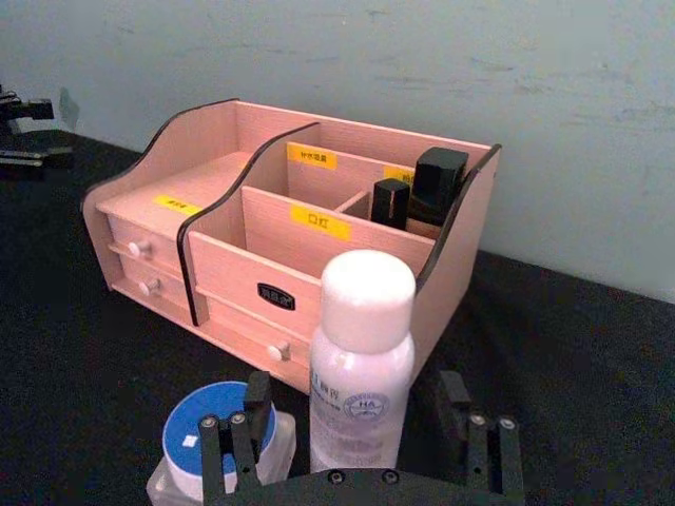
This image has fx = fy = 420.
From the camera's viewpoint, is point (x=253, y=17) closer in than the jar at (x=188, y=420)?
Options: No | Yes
No
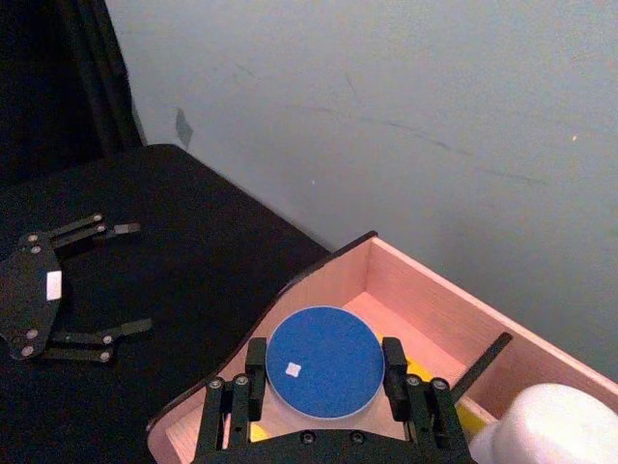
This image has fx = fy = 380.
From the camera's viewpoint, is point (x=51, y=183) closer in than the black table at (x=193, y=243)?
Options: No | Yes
No
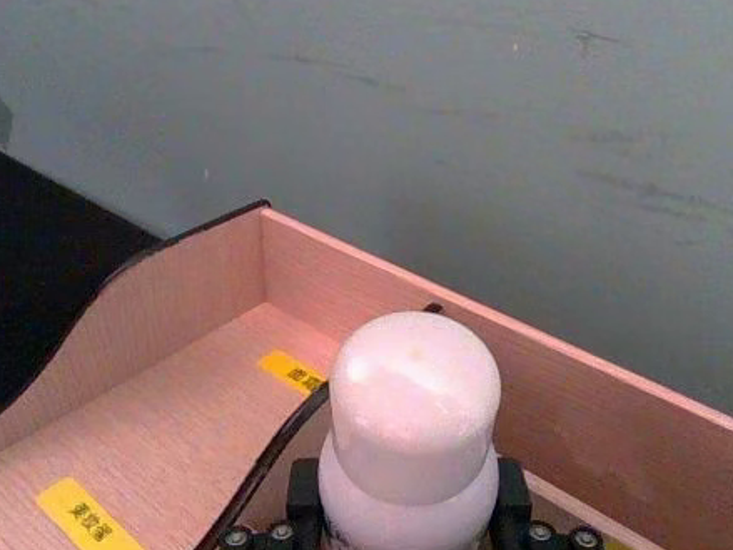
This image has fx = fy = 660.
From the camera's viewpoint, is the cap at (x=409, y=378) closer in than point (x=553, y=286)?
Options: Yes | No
Yes
